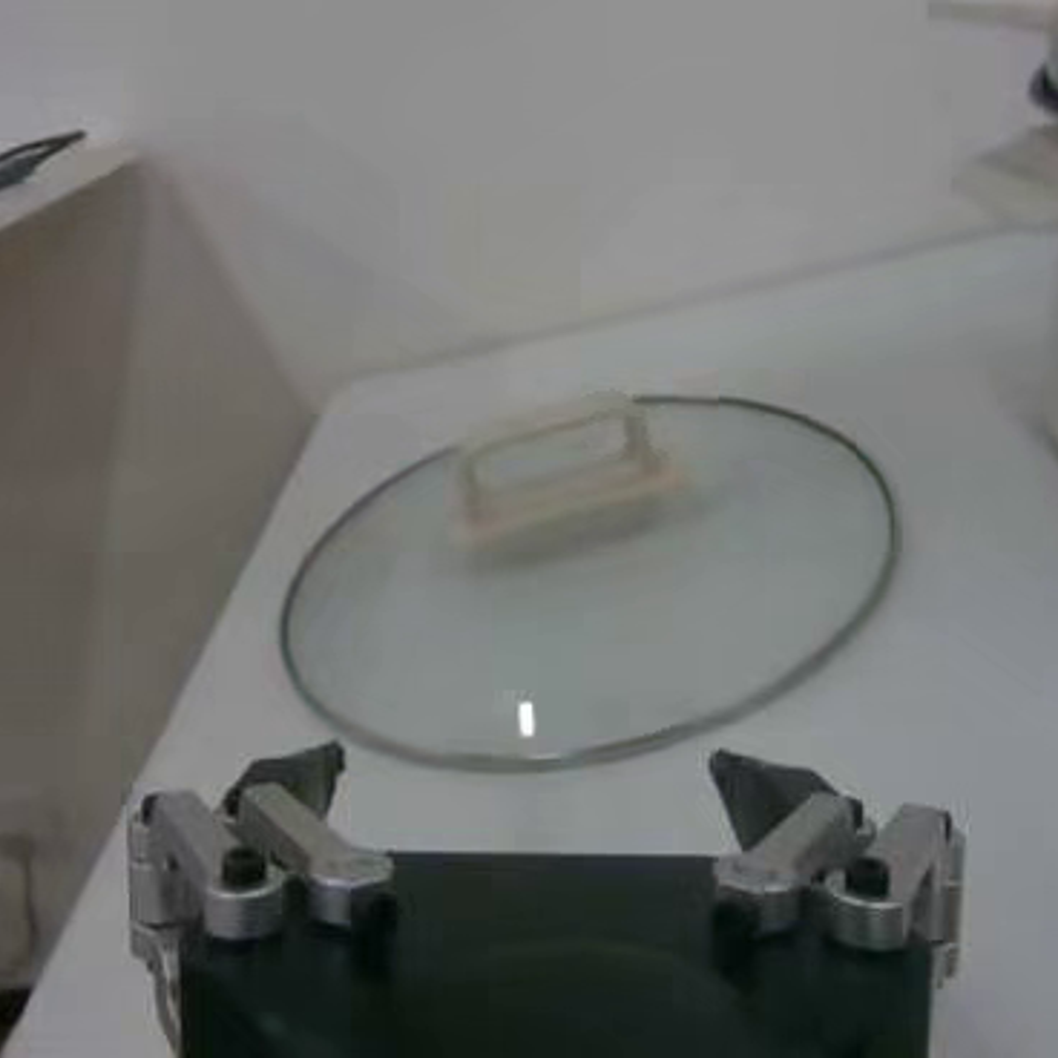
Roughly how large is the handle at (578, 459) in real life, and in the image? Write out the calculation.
True size ~ 8.8 cm
Endpoints: (460, 494), (650, 438)
Size in the image = sqrt((650 - 460)**2 + (494 - 438)**2) = 198 px
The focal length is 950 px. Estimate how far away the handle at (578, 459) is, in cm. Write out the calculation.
Depth = focal length * true size / size in the image = 950 * 8.8 / 198 = 42.2 cm
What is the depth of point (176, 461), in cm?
76.9
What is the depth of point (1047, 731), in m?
0.289
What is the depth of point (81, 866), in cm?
103.9
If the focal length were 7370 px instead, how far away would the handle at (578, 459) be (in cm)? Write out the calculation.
Depth = focal length * true size / size in the image = 7370 * 8.8 / 198 = 327.6 cm
